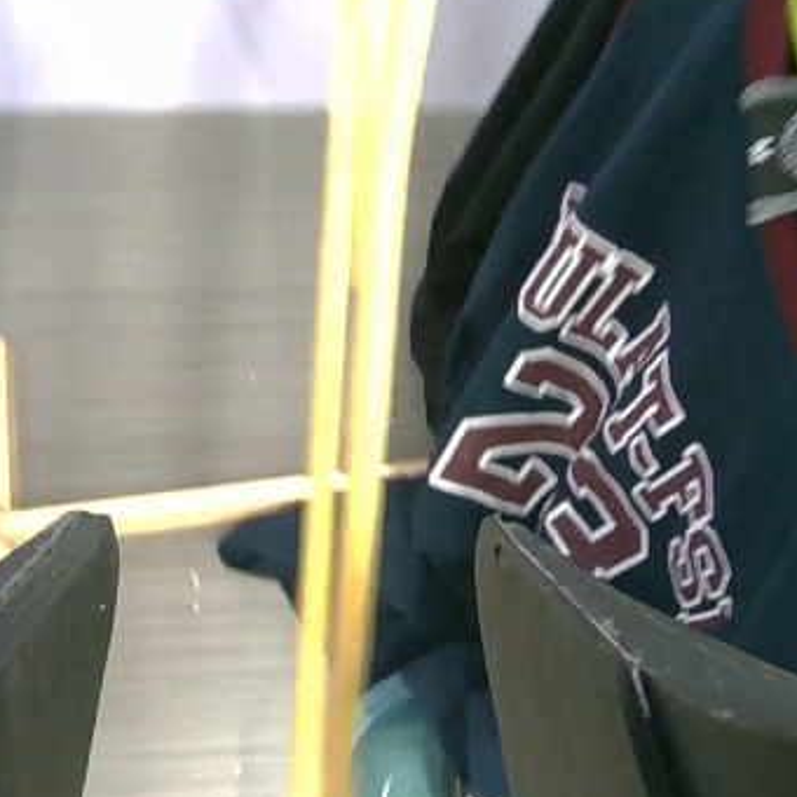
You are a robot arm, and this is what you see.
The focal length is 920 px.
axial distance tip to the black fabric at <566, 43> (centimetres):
35.4
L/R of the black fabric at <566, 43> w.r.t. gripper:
right
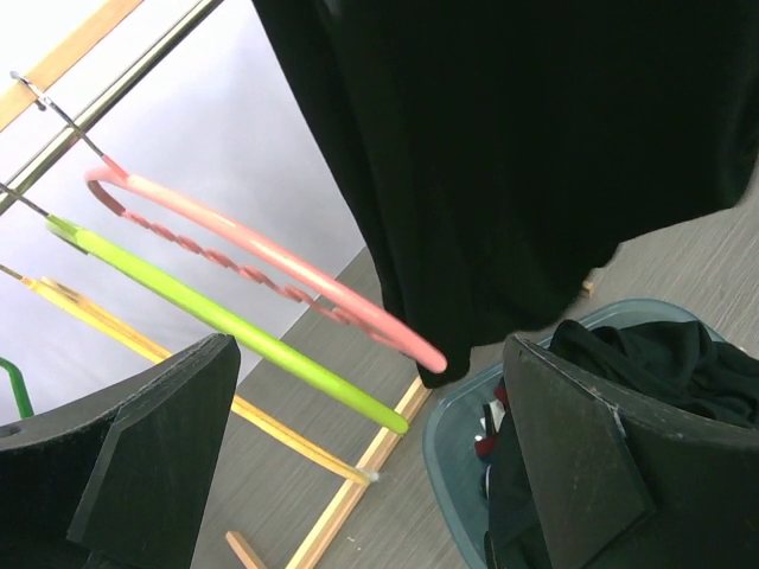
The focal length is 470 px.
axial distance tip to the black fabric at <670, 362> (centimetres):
13.9
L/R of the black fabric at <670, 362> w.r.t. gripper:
right
